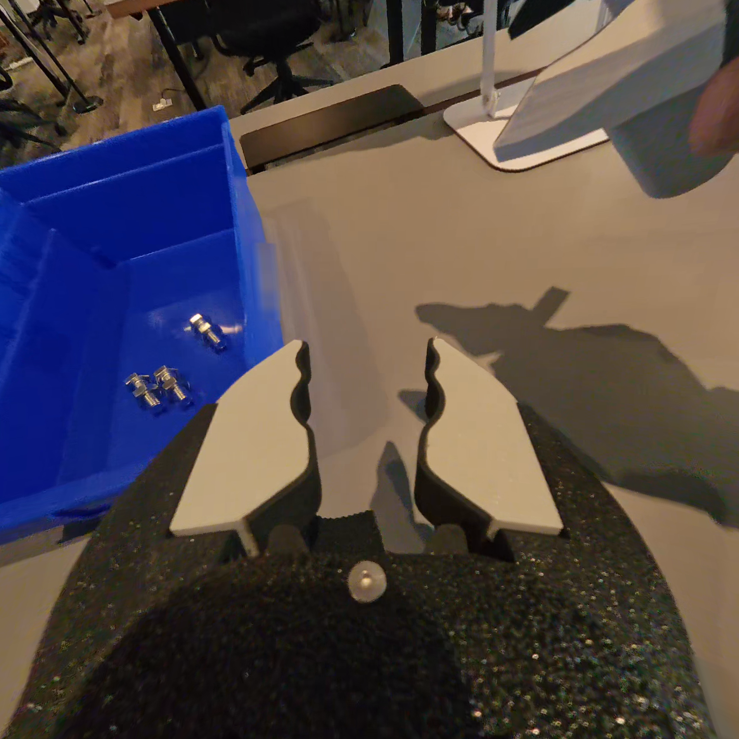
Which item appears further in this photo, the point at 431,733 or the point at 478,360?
the point at 478,360

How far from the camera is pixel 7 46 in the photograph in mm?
4002

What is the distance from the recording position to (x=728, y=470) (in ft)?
0.596

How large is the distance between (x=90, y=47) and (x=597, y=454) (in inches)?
237.97

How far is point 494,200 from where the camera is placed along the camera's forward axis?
319 millimetres

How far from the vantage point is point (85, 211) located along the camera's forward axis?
0.302 meters

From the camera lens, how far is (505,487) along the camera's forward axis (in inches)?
2.65

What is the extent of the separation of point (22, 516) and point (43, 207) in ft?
0.925

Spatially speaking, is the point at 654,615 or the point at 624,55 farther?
the point at 624,55

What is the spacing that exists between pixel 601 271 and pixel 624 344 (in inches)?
2.84

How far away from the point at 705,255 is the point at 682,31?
0.893 ft

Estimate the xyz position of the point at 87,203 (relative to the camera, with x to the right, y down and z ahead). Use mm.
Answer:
(-268, -158, 298)

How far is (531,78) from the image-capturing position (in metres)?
0.417

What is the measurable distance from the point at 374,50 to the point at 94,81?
2.737 m

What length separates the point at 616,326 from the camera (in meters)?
0.234

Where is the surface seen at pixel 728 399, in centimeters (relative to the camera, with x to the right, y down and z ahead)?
(23.0, 1.9, 20.0)

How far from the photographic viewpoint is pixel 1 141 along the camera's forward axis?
2241 millimetres

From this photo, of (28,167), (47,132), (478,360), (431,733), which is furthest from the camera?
(47,132)

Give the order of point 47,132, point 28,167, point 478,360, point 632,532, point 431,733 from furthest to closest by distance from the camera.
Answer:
point 47,132, point 28,167, point 478,360, point 632,532, point 431,733

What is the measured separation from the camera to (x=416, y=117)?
43.2 centimetres

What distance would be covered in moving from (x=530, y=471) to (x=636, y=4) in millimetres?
121

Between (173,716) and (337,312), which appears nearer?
(173,716)

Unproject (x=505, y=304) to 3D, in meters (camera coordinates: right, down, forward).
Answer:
(0.112, -0.054, 0.258)
